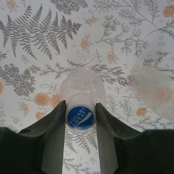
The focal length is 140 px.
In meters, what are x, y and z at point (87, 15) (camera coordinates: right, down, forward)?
(0.002, -0.135, 0.265)

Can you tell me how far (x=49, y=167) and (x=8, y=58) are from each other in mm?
270

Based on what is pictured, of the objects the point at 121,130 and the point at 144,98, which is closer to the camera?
the point at 121,130

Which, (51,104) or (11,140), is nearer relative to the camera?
(11,140)

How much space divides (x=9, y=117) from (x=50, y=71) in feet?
0.466

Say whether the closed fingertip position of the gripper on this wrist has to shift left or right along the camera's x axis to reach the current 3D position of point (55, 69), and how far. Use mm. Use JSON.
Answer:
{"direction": "left", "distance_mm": 59}

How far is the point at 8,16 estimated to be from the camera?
0.264 metres

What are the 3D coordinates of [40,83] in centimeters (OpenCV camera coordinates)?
(-9.7, -0.8, 29.5)

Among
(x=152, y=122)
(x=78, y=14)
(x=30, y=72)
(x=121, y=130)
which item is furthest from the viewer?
(x=152, y=122)

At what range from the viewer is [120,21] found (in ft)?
0.881

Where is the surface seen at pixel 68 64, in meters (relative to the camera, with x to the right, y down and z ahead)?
(-0.037, -0.046, 0.286)

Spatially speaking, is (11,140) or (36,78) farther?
(36,78)

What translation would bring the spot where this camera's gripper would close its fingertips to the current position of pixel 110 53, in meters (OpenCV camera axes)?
(0.053, -0.085, 0.133)

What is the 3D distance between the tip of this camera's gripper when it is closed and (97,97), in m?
0.148

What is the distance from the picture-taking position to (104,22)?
268 millimetres

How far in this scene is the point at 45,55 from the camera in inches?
11.10

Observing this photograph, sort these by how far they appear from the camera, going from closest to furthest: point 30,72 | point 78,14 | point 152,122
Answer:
1. point 78,14
2. point 30,72
3. point 152,122

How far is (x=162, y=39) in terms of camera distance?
277 millimetres

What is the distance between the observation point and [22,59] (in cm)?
28.3

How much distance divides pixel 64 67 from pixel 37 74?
0.057m

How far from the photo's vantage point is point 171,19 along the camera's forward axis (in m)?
0.268

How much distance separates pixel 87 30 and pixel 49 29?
7.2 centimetres

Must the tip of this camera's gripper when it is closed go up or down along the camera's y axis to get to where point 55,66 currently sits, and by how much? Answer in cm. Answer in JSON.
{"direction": "up", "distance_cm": 6.0}

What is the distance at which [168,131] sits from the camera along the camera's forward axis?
0.035m

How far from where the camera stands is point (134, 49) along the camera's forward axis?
0.281m

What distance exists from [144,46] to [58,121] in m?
0.247

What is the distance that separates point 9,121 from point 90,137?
0.187 m
